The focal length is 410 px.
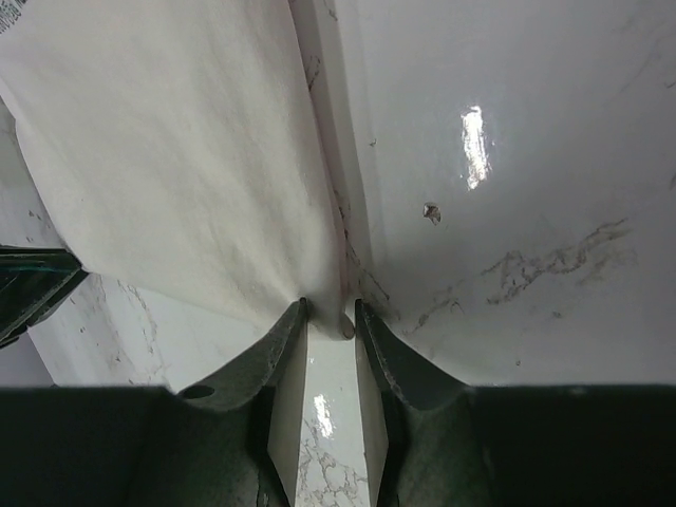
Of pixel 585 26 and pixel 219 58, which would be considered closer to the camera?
pixel 585 26

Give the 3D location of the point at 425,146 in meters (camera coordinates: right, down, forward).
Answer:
(0.024, -0.029, 0.112)

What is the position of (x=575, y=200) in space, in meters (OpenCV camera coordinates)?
(0.055, -0.012, 0.094)

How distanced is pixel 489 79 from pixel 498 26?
1.1cm

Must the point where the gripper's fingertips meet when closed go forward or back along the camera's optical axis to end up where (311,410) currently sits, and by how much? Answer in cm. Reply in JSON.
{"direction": "forward", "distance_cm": 5.5}

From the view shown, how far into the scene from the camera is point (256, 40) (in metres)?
0.117

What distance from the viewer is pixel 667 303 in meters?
0.090

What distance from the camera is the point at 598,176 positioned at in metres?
0.089

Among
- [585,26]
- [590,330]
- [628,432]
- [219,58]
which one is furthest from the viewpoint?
[219,58]

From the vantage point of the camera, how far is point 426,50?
0.334 feet

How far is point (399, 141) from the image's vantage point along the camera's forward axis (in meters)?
0.116

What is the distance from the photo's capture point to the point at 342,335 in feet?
0.504

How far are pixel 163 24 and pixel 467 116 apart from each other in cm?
10.2

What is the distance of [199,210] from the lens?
167 mm

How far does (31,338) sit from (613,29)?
0.831 meters

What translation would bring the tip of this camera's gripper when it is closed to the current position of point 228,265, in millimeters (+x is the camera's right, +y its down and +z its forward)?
(-42, -16, 21)

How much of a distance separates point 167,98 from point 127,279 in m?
0.129

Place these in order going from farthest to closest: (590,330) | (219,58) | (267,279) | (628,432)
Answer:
1. (267,279)
2. (219,58)
3. (590,330)
4. (628,432)

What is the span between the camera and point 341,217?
14.1 cm

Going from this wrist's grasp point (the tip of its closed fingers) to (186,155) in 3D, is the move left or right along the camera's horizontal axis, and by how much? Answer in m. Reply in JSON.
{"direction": "left", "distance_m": 0.055}

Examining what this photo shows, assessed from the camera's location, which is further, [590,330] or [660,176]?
[590,330]

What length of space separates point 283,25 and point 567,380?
0.422 ft

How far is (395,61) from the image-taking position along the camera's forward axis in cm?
10.8

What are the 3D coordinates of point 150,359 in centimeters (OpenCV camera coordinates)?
(-14.9, 8.4, 33.0)

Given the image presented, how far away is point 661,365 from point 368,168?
3.55 inches

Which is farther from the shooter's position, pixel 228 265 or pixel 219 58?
pixel 228 265

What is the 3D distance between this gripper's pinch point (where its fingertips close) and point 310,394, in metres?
0.069
